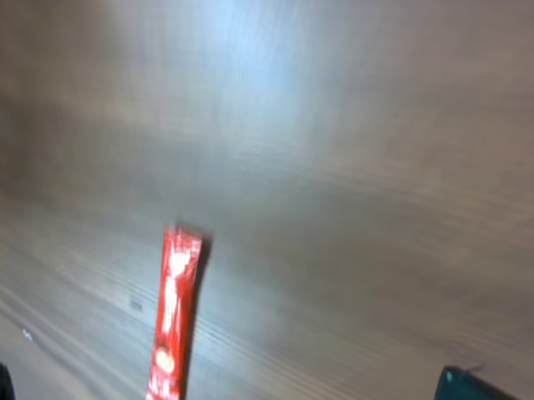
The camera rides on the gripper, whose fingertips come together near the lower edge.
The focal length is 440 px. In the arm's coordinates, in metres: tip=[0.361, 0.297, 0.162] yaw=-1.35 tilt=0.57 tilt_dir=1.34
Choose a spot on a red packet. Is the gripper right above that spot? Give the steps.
Red packet: pixel (181, 247)
Where the gripper would land: (382, 238)
Offset right in the image ≈ -0.135 m
Offset up in the image ≈ -0.022 m
Image right, in the arm's axes = (cos(yaw), sin(yaw)) = (cos(-1.35), sin(-1.35)) = (0.219, -0.976)
Image up, in the arm's axes = (-sin(yaw), cos(yaw)) = (0.976, 0.219)
Move = offset right × image right + offset up × image up = -0.135 × (0.219, -0.976) + (-0.022) × (0.976, 0.219) = (-0.051, 0.127) m
New position = tip + move = (0.361, 0.297) + (-0.051, 0.127) = (0.310, 0.424) m
Length of the move = √((-0.051)² + 0.127²) = 0.137 m
Lined up (within 0.02 m)? 0.137 ≥ 0.02, so no
